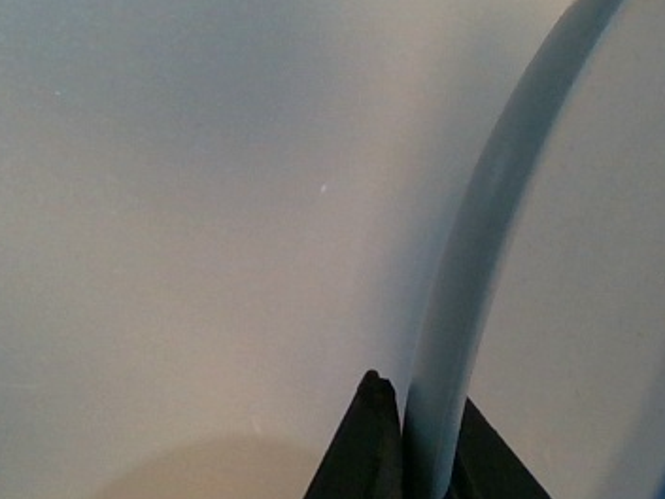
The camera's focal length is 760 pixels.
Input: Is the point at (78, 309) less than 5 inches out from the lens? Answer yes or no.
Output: No.
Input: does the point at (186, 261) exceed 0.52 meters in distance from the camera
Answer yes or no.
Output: No.
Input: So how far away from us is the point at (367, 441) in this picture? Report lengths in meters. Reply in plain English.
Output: The distance from the camera to the point at (367, 441) is 0.082 meters.
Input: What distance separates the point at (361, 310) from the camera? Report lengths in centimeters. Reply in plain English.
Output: From the viewpoint of this photo, the point at (361, 310) is 42.4 centimeters away.
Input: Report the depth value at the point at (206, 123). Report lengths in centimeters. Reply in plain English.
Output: The point at (206, 123) has a depth from the camera of 37.2 centimeters.
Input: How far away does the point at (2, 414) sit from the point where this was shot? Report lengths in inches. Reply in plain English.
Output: The point at (2, 414) has a depth from the camera of 12.4 inches.
